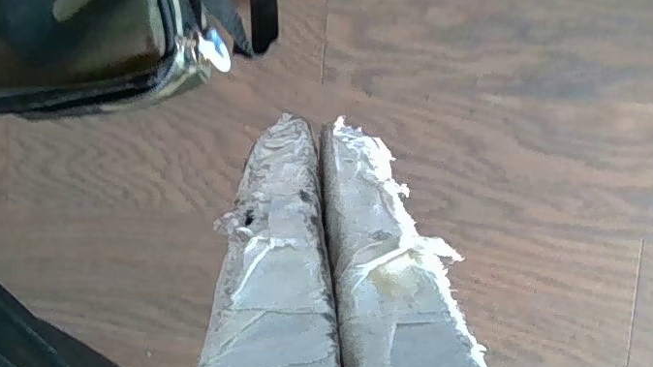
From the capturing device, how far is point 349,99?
0.59m

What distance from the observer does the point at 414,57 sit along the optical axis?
595 millimetres

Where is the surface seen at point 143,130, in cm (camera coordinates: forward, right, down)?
(58.3, -17.8, -5.1)

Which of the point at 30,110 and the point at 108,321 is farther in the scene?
the point at 108,321

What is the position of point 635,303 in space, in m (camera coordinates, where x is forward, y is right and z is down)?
(0.638, 0.298, 0.118)

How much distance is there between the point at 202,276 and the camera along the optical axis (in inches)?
23.78

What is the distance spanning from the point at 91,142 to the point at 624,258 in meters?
0.53

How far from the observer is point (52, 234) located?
0.59 meters

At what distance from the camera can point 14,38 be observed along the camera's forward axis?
1.348 ft

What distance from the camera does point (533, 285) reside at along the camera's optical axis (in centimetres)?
62.7

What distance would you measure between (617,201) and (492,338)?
178 mm

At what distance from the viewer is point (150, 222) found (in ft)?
1.95

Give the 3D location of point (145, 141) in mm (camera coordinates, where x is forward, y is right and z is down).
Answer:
(584, -176, -40)

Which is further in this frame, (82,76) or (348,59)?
(348,59)

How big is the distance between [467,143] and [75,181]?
1.249 ft

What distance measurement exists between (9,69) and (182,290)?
0.28 m

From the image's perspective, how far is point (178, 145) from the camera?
58.7 centimetres

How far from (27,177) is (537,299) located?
0.51 meters

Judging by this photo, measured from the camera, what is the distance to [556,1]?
60.1 cm

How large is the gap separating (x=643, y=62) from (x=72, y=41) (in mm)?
513

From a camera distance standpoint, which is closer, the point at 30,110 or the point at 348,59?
the point at 30,110
